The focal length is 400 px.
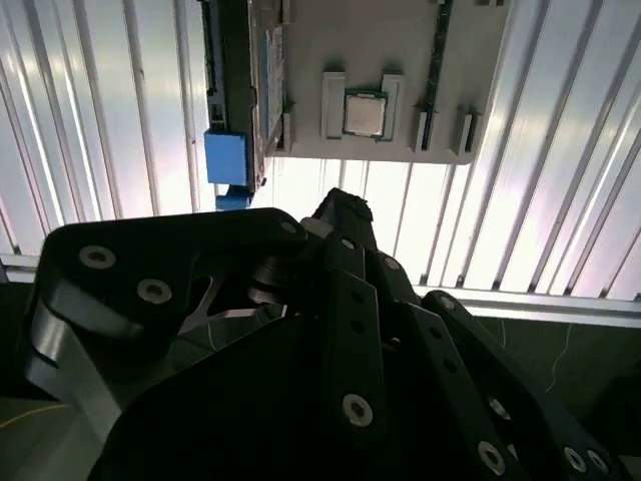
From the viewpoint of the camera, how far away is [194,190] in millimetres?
383

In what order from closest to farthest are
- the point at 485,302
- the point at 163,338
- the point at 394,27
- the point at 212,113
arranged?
the point at 163,338
the point at 212,113
the point at 394,27
the point at 485,302

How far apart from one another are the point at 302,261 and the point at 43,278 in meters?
0.06

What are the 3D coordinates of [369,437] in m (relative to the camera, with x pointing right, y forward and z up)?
(0.008, 0.062, -0.032)

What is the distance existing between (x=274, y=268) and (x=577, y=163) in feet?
1.18

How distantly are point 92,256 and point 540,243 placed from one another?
0.42 metres

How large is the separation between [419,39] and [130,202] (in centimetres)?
30.3

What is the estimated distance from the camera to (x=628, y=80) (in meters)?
0.32

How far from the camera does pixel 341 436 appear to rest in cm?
6.1

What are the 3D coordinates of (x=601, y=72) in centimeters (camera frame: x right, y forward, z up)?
(23.2, 32.2, 13.5)

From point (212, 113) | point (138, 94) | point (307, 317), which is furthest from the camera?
point (138, 94)

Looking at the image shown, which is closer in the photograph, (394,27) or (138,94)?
(394,27)

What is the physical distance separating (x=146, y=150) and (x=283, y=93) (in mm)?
145

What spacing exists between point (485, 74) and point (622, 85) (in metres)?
0.12

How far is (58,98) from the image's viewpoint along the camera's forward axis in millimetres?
343

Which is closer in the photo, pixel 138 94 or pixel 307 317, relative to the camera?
pixel 307 317

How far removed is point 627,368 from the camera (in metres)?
1.29

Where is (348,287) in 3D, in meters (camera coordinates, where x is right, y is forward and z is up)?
(0.007, 0.098, -0.012)

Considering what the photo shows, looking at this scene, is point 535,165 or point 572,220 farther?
point 572,220

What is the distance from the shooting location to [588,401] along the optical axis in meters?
1.42

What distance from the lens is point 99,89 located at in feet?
1.11

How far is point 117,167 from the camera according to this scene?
37.3 cm

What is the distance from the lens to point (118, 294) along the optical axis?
70 mm
